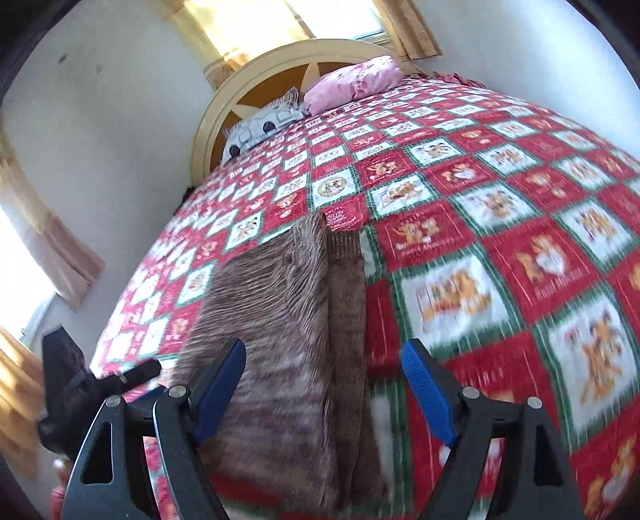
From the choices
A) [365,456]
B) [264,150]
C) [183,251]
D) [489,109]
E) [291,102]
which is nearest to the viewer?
[365,456]

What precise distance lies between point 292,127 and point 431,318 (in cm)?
126.7

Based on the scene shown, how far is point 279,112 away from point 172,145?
1.005m

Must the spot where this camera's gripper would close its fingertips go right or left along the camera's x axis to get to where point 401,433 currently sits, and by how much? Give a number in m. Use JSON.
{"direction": "right", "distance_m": 0.046}

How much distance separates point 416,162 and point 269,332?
33.8 cm

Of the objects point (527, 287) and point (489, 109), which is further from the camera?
point (489, 109)

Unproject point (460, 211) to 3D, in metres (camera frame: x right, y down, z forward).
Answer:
(0.148, -0.069, 0.230)

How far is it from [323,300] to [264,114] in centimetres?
146.8

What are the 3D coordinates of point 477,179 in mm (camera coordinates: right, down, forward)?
(202, -125, 257)

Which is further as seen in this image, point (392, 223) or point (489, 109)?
point (489, 109)

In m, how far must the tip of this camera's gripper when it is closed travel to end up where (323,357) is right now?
0.032

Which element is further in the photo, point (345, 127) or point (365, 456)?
point (345, 127)

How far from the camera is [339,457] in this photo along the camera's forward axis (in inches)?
4.40

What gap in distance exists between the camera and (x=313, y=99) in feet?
3.535

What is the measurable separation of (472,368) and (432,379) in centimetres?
7.2

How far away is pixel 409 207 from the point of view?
276 mm

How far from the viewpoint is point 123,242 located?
1.370m

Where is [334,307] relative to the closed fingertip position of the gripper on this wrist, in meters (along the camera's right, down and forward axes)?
(0.008, -0.012, 0.063)

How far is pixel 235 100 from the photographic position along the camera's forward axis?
4.262 ft

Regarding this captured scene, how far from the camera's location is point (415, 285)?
7.59 inches

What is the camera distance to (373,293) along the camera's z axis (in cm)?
20.8

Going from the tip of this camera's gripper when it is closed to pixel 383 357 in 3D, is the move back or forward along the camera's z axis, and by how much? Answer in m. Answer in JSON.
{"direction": "forward", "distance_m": 0.033}

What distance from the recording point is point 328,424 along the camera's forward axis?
123mm

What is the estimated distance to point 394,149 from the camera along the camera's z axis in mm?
407

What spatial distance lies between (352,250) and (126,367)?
50.6cm

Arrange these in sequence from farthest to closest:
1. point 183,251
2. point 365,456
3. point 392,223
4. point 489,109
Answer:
point 183,251 → point 489,109 → point 392,223 → point 365,456

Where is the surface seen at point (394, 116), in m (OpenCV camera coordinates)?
(0.201, -0.446, 0.565)
